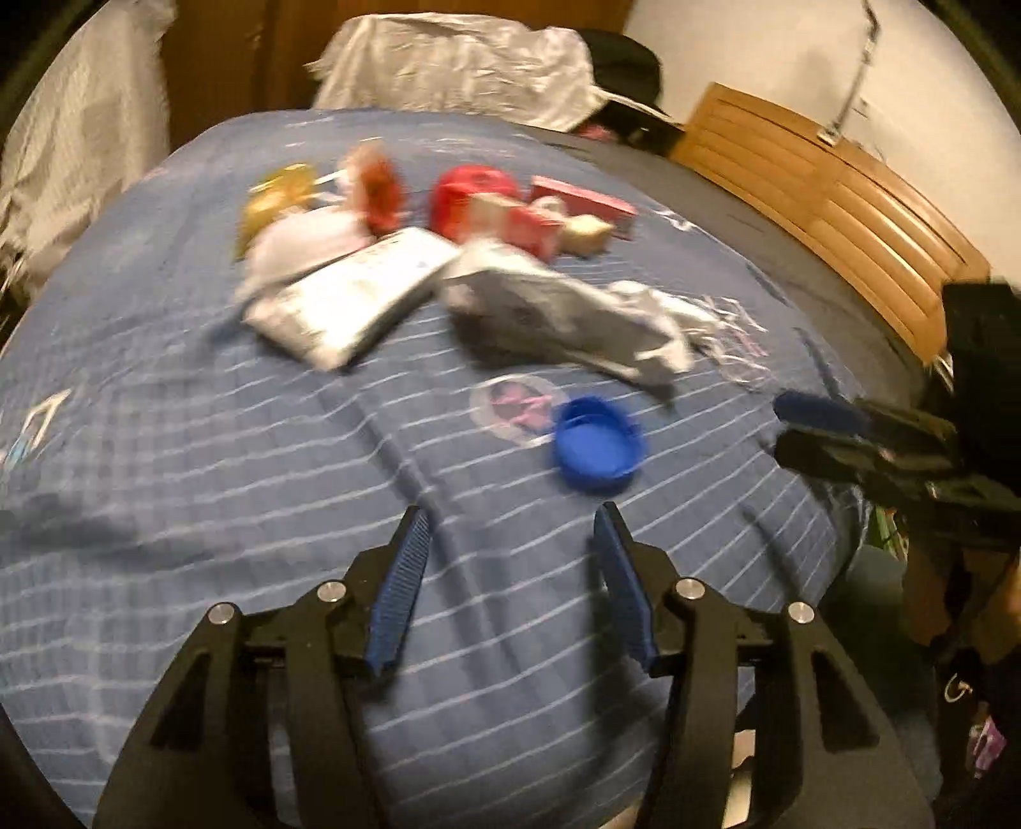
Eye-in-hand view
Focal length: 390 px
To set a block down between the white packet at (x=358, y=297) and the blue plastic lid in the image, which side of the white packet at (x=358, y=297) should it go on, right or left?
right

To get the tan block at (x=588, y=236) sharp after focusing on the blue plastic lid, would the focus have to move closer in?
no

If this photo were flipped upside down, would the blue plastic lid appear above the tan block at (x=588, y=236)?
yes

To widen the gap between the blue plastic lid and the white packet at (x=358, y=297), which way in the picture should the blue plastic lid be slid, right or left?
right

